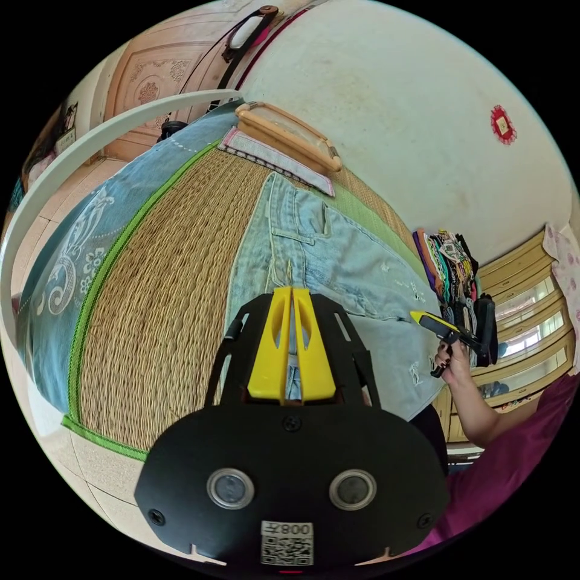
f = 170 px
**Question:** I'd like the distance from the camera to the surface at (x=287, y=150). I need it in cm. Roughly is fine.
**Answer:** 48 cm

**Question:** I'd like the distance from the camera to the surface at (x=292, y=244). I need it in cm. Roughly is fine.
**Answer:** 34 cm

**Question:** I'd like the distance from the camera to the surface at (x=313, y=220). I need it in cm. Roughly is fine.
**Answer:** 40 cm

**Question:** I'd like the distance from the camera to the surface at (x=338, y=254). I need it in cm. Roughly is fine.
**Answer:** 43 cm

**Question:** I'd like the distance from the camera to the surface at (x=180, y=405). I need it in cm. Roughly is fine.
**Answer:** 16 cm

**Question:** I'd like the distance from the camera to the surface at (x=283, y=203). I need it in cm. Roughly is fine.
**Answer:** 37 cm

